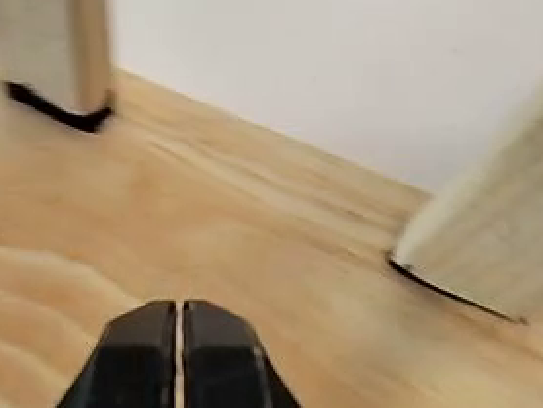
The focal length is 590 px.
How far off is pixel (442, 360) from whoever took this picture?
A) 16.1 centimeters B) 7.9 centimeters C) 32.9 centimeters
A
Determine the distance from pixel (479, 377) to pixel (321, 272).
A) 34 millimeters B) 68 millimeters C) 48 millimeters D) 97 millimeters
C
